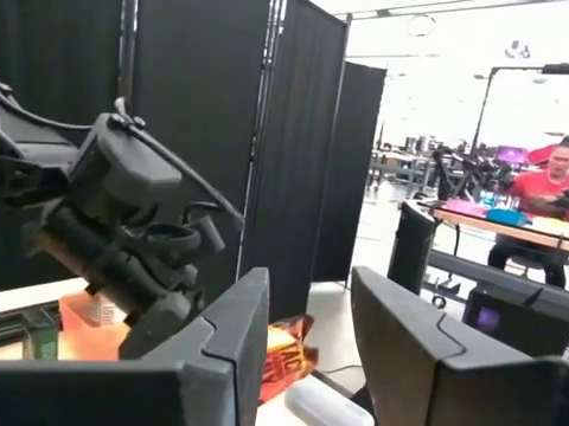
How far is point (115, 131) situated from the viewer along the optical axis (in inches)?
11.54

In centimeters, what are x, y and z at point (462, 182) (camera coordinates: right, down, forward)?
(121.5, -20.6, 266.5)

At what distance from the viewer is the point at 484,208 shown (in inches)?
100.92

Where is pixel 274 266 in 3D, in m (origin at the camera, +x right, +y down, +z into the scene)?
(-0.050, 0.256, 1.825)

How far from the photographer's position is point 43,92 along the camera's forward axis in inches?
44.19

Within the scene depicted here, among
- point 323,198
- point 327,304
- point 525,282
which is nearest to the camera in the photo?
point 323,198

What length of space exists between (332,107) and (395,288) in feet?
5.840

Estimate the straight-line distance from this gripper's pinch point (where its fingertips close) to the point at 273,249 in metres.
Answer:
1.678

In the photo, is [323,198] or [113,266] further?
[323,198]

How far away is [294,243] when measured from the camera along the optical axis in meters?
1.870

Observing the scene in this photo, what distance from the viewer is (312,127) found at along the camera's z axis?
172.3cm

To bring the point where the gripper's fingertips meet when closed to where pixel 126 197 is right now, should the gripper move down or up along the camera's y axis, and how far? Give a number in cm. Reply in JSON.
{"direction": "up", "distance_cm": 3.1}

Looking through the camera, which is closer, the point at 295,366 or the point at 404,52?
the point at 295,366

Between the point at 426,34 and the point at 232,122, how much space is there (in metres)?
3.301

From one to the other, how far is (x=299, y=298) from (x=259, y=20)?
134.3cm

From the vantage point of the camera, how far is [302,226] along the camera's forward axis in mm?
1873

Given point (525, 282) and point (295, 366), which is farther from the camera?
point (525, 282)

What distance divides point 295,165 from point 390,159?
3.201 metres

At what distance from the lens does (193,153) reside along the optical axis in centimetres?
136.8

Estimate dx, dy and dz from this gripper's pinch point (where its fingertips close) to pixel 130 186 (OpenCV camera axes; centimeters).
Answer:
(-11.9, -3.9, 16.8)

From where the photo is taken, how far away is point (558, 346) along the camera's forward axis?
6.657 feet

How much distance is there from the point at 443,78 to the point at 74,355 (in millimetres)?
4278

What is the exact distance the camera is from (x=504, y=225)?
231.5 centimetres

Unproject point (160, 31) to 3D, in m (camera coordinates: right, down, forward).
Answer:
(-0.388, -0.568, 1.181)

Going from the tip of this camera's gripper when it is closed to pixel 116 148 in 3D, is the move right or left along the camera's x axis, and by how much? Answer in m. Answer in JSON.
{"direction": "left", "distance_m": 0.129}

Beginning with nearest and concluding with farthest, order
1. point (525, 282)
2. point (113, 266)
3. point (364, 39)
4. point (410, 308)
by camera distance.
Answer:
1. point (410, 308)
2. point (113, 266)
3. point (525, 282)
4. point (364, 39)

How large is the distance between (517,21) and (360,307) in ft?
14.424
